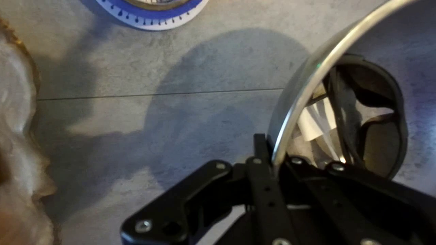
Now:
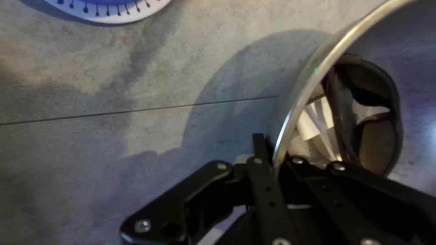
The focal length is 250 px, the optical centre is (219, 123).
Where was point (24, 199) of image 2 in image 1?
[79, 154]
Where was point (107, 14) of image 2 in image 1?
[151, 23]
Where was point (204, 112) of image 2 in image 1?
[214, 98]
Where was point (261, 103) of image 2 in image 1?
[258, 93]
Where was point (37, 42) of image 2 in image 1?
[100, 41]
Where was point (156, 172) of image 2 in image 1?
[175, 141]
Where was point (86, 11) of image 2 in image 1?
[136, 21]
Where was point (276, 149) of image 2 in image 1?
moved
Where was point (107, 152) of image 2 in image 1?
[140, 124]
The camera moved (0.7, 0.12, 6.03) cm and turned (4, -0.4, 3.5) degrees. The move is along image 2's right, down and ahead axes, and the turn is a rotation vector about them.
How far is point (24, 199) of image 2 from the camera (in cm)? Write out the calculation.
Match in image 1: (79, 154)
Lens distortion: small
With the camera's turn undone = (79, 154) rotated by (-4, 0.4, -3.5) degrees = (82, 180)
Parallax in x = 82 - 24 = 58 px
Pixels from centre = 82 - 219 = -137 px
Depth = (focal length * move right - pixels from centre * move ahead) / parallax = (250 * 0.7 - (-137) * 6.03) / 58 = (175 - (-826.11)) / 58 = 1001.11 / 58 = 17.3 cm
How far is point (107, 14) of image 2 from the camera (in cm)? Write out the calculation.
Match in image 1: (151, 23)
Lens distortion: small
With the camera's turn undone = (151, 23) rotated by (-4, 0.4, -3.5) degrees = (149, 47)
Parallax in x = 149 - 107 = 42 px
Pixels from centre = 149 - 219 = -70 px
Depth = (focal length * move right - pixels from centre * move ahead) / parallax = (250 * 0.7 - (-70) * 6.03) / 42 = (175 - (-422.1)) / 42 = 597.1 / 42 = 14.2 cm
